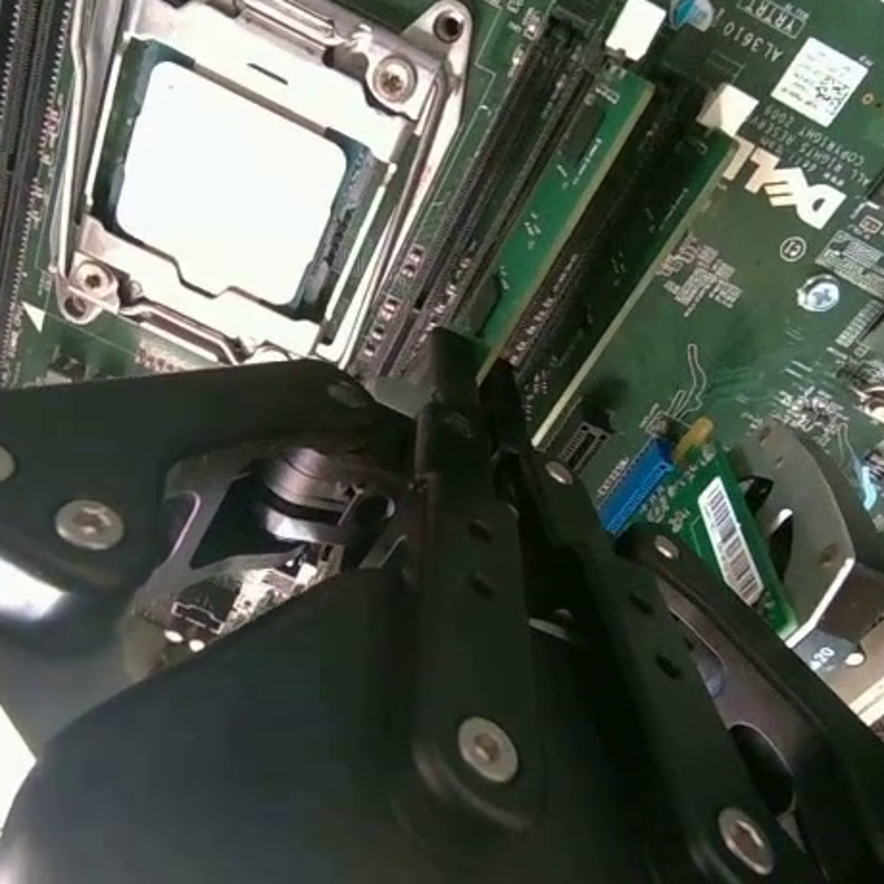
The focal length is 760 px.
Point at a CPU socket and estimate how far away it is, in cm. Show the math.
Pixel: (268, 145)
Edge pixels: (82, 135), (426, 196)
Size in the image = sqrt((426 - 82)^2 + (196 - 135)^2) = 349 px
Physical size: about 7.6 cm
Depth = focal length * physical size / size in the image = 760 * 7.6 / 349 = 16.6 cm
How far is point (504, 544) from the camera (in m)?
0.095
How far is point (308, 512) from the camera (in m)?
0.114
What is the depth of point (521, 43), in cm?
14.5
